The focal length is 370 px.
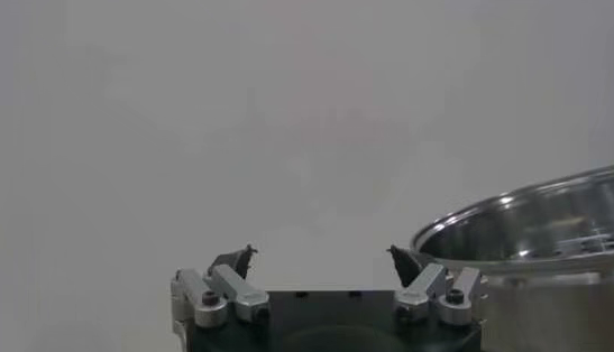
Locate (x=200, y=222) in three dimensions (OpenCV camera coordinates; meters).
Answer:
(-0.173, 0.075, 0.599)

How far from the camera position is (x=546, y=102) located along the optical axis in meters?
0.69

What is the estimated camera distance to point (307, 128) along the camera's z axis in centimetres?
61.6

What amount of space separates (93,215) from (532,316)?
1.910 ft

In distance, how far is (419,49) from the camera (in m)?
0.65

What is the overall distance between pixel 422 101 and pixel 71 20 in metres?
0.58

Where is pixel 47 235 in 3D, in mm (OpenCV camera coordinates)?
(-397, 92, 558)

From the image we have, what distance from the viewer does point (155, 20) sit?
561mm

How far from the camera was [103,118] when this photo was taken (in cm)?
56.1

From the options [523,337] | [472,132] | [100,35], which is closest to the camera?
[523,337]

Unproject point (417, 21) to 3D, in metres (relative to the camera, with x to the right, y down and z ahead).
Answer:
(0.192, -0.268, 0.638)

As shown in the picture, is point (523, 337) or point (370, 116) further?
point (370, 116)

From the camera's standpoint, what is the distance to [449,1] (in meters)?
0.65

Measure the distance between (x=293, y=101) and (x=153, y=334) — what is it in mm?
439

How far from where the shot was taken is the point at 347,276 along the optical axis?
0.64 metres

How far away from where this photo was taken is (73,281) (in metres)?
0.57

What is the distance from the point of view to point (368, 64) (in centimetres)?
62.8

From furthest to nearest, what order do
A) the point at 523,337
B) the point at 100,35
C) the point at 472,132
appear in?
the point at 472,132 → the point at 100,35 → the point at 523,337

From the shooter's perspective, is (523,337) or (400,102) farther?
(400,102)

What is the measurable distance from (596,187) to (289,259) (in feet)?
1.43

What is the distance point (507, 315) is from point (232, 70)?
50.3cm

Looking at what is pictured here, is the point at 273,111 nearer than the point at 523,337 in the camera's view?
No

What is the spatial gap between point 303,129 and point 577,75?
1.776 feet
